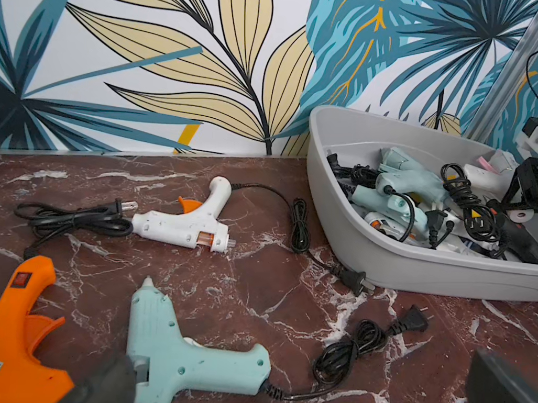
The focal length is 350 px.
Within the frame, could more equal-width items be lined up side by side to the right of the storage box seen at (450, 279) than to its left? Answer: no
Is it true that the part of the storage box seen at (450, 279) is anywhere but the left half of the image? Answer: yes
